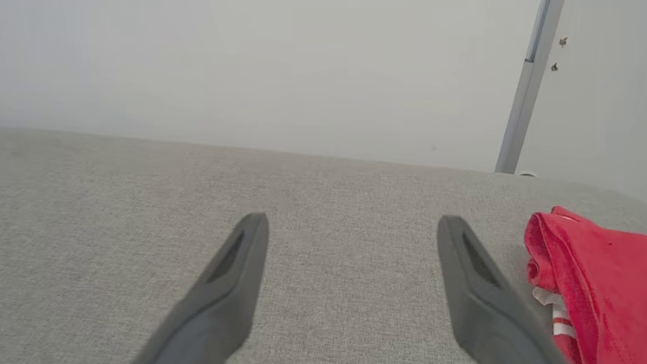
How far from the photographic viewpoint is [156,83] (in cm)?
61.7

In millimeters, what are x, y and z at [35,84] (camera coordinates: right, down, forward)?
(-418, -142, 629)

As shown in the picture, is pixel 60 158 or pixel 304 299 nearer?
pixel 304 299

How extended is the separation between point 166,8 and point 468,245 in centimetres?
58.7

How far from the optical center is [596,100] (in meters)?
0.652

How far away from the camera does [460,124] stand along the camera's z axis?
61.6cm

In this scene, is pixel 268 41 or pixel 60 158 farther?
pixel 268 41

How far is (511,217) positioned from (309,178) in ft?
0.617

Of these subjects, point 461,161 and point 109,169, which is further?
point 461,161

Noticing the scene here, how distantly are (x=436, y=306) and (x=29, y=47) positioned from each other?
0.644m

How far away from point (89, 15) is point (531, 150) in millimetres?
700

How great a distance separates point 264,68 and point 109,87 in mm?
227

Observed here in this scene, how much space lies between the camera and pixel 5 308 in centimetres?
26.5

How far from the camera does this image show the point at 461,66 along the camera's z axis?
57.8 cm

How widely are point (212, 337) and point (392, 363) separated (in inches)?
7.25

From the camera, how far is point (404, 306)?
10.90 inches

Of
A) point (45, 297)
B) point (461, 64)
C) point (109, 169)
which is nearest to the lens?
point (45, 297)

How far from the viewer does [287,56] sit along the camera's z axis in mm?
588

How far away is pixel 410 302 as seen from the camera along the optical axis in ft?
0.918

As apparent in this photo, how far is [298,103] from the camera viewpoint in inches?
24.34

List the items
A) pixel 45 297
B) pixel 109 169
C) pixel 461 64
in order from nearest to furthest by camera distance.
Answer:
pixel 45 297, pixel 109 169, pixel 461 64

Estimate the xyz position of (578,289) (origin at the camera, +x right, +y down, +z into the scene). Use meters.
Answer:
(0.153, 0.065, 0.253)

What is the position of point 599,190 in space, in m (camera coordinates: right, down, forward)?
(0.312, 0.010, 0.467)
